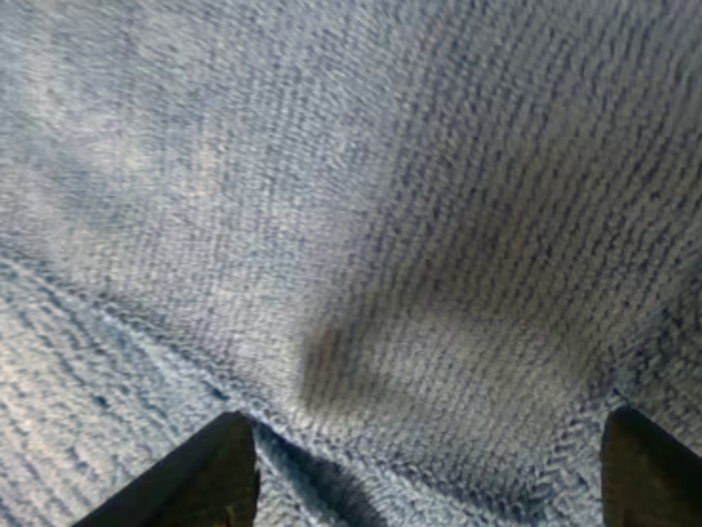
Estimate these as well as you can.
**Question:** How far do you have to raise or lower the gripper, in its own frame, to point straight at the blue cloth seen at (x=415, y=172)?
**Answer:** up by 1.5 in

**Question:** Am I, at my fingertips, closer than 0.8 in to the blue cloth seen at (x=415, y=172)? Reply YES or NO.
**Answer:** NO

